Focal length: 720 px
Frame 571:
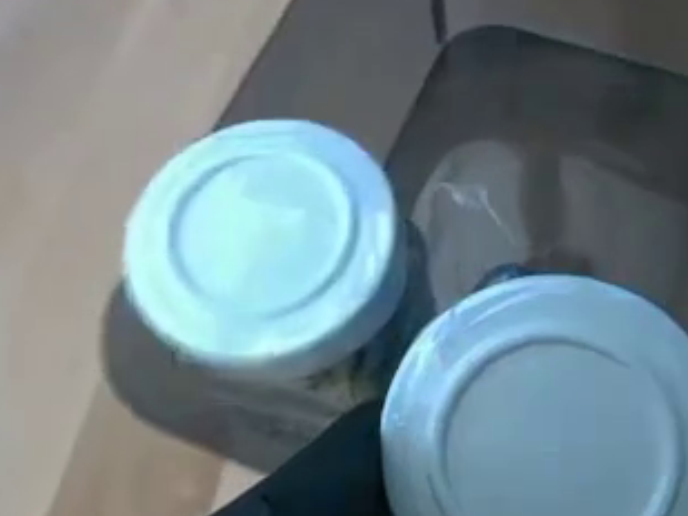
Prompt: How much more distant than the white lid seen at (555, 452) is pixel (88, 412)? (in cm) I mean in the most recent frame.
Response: 14.9

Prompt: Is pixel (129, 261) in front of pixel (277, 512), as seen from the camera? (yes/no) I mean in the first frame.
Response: No

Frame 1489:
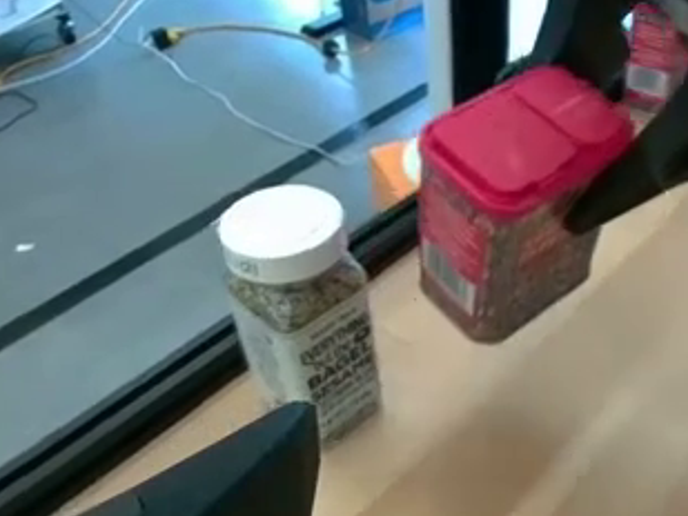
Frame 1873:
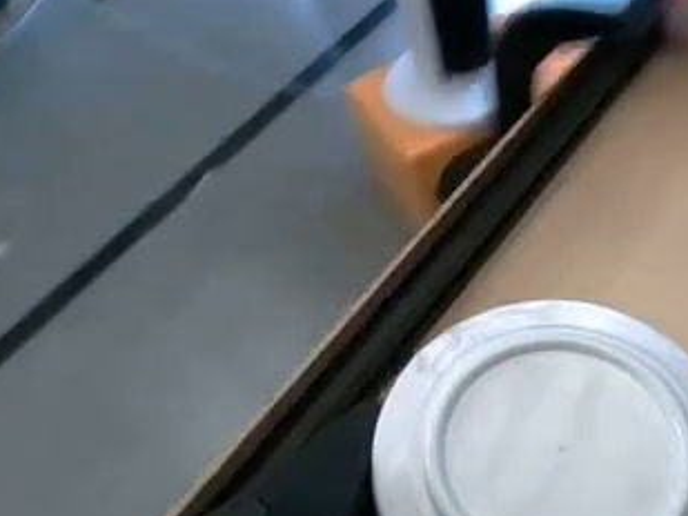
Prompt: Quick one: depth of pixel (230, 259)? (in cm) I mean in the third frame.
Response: 165.7

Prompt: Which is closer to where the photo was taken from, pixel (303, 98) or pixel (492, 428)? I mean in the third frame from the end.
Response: pixel (492, 428)

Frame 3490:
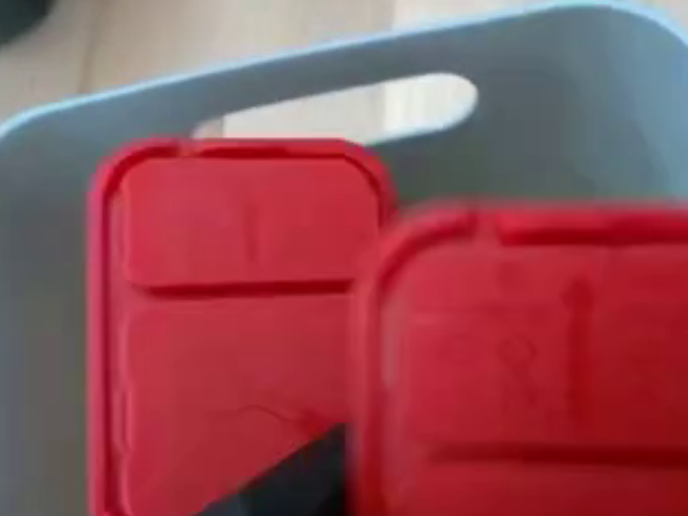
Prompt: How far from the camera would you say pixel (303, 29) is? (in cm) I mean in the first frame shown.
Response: 28.1

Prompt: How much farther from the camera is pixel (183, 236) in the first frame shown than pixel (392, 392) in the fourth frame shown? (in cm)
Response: 4.8

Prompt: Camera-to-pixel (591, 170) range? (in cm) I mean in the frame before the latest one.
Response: 32.3

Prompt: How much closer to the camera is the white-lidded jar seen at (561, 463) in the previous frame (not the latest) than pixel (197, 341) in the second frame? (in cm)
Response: 28.0

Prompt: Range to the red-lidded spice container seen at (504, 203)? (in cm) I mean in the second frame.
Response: 21.4

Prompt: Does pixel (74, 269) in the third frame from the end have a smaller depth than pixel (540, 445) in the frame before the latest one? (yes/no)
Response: No

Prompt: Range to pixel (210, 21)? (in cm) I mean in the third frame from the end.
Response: 309.4

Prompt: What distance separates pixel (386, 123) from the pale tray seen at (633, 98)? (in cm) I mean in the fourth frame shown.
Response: 8.6

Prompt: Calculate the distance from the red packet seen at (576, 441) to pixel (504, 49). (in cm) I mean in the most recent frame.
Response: 8.3

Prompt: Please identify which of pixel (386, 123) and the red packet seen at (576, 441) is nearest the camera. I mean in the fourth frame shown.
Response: red packet seen at (576, 441)

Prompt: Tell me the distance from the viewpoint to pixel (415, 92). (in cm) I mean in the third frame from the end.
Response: 249.8

